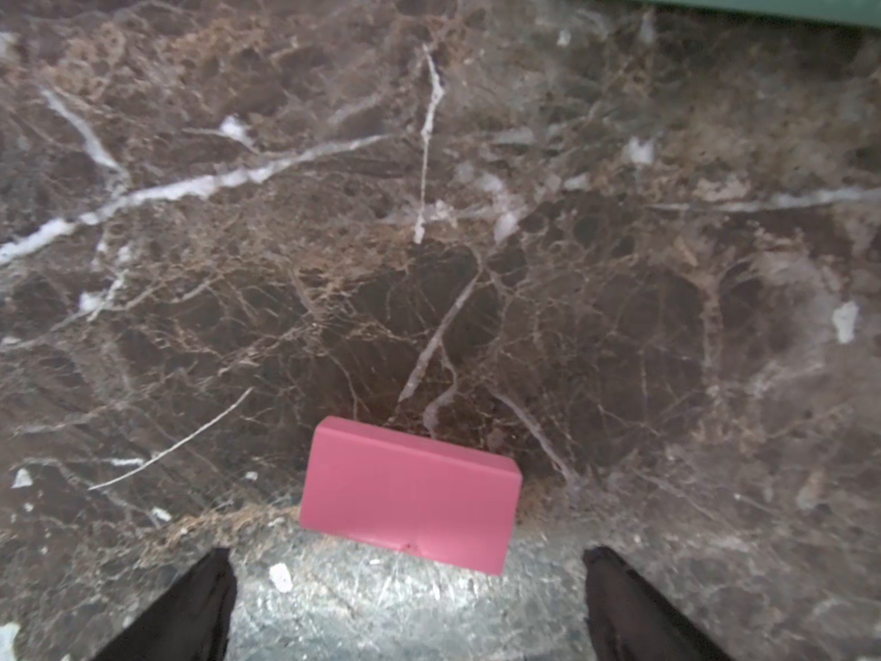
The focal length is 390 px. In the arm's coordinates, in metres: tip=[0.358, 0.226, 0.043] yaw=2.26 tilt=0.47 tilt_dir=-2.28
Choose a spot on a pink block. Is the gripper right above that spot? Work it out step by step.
Pink block: pixel (397, 491)
Spot straight below the gripper: (414, 539)
Offset right in the picture ≈ -0.005 m
Offset up in the picture ≈ 0.012 m
Picture right, in the arm's axes = (cos(yaw), sin(yaw)) = (cos(2.26), sin(2.26)) = (-0.636, 0.772)
Picture up, in the arm's axes = (-sin(yaw), cos(yaw)) = (-0.772, -0.636)
Move = offset right * picture right + offset up * picture up = -0.005 * (-0.636, 0.772) + 0.012 * (-0.772, -0.636) = (-0.006, -0.011) m
Target = tip + move = (0.358, 0.226) + (-0.006, -0.011) = (0.352, 0.215) m
Length of the move = sqrt((-0.006)^2 + (-0.011)^2) = 0.013 m
Lined up (within 0.02 m)? 0.013 < 0.02, so yes
